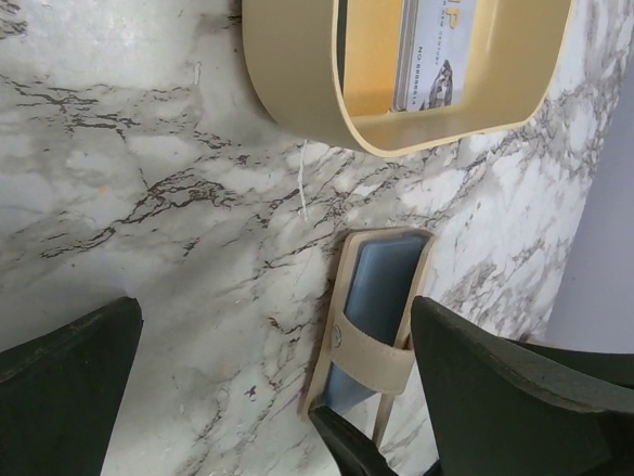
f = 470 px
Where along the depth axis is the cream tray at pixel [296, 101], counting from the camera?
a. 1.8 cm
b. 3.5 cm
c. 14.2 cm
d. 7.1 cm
c
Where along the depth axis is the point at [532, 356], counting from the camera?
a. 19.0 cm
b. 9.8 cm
b
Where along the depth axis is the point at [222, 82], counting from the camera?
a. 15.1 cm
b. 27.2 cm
a
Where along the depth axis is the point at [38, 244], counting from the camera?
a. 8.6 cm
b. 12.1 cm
b
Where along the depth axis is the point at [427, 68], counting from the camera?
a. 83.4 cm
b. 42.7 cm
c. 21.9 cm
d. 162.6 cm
c
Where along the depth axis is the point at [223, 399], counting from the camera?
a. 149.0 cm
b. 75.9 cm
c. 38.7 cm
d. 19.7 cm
d
